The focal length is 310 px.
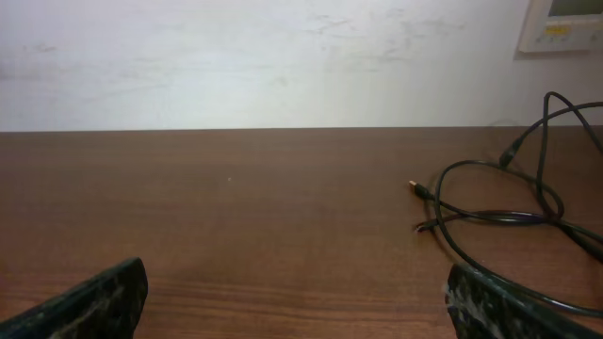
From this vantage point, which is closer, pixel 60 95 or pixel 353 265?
pixel 353 265

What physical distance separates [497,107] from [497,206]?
0.285m

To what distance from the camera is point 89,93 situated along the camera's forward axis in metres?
0.625

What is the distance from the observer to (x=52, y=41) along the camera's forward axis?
577 mm

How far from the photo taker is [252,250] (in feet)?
1.110

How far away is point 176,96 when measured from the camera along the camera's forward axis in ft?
2.018

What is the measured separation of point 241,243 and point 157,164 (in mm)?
263

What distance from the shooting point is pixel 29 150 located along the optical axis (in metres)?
0.594

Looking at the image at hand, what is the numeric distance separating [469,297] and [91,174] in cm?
56.9

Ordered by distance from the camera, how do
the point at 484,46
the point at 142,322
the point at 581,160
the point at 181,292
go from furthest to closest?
the point at 484,46, the point at 581,160, the point at 181,292, the point at 142,322

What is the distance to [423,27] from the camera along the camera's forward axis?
521mm

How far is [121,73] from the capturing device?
0.599 m

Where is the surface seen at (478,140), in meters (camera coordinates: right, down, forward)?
(0.324, -0.050, 0.551)

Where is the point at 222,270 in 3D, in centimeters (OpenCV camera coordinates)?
(-7.9, 10.6, 31.5)

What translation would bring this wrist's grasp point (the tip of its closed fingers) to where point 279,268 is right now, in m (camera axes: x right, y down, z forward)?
(-0.020, 0.069, 0.219)

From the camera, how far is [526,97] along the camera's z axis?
0.568 metres

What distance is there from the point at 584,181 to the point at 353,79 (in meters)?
0.382

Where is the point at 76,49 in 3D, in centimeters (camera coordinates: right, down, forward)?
(-42.7, -22.8, 58.1)

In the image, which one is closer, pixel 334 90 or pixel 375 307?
pixel 375 307

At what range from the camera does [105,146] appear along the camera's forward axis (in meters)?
0.592

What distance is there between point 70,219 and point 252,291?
11.17 inches

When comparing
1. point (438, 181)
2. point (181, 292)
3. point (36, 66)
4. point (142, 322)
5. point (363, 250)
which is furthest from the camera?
point (36, 66)

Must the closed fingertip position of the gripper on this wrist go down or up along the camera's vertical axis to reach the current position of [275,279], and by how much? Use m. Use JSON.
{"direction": "down", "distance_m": 0.076}

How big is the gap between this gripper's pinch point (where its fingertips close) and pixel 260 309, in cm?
20.6

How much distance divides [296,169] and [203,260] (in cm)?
21.0

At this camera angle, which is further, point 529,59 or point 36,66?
point 36,66

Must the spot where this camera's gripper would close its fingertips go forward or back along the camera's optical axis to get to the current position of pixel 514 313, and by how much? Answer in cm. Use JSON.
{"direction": "back", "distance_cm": 2.8}
